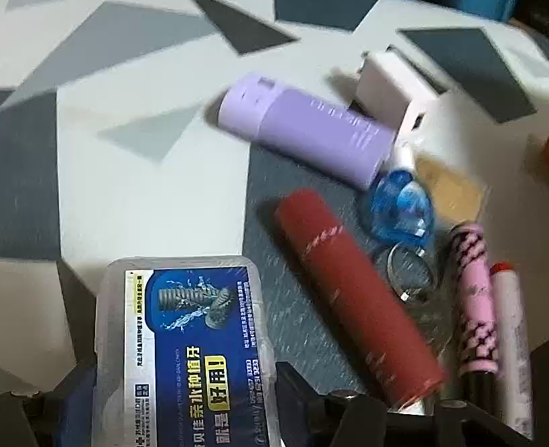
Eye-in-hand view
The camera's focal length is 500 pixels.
Question: What's the distance from my viewpoint to the surface at (488, 148)? Reply in plain English.
Answer: It's roughly 29.8 centimetres from the lens.

Question: What distance is the lilac tube seen at (304, 129) from the camera at? Reply in plain English.
Answer: About 25.2 centimetres.

Question: how far away is the dark red cylinder seen at (358, 292) from the camera in this shot
Reply in plain English.
Answer: Roughly 19.1 centimetres from the viewpoint.

Question: Say whether the surface at (234, 298) sits closer to the lens than the surface at (116, 10) does.
Answer: Yes.

Question: Which is closer to where the photo was taken from, the surface at (461, 382) or the blue label seen at (186, 370)? Reply in plain English.
Answer: I'd say the blue label seen at (186, 370).

Question: depth of the surface at (51, 371)
Reply in plain English.
Answer: Somewhere near 17.0 centimetres.

Question: Which sits closer to the camera, the surface at (216, 153) or the surface at (365, 429), in this frame? Reply in plain English.
Answer: The surface at (365, 429) is the nearer one.

